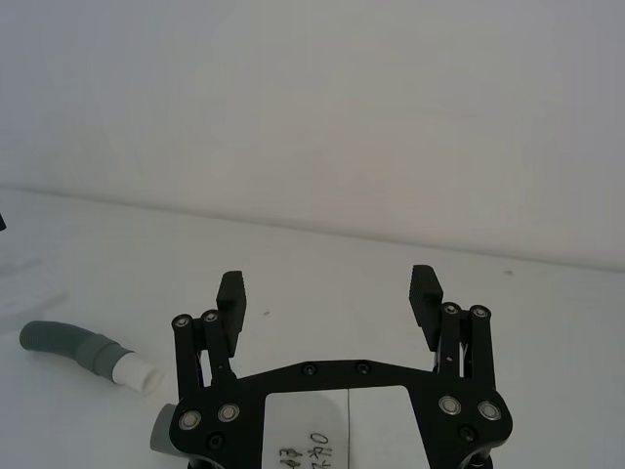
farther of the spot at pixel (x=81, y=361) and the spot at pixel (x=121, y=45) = the spot at pixel (x=121, y=45)
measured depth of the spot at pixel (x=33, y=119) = 0.46 metres
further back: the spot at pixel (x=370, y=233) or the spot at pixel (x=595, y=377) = the spot at pixel (x=370, y=233)
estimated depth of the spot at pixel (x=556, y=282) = 0.40 metres
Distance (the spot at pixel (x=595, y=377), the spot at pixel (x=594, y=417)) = 0.04 metres
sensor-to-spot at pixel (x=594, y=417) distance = 0.27 metres
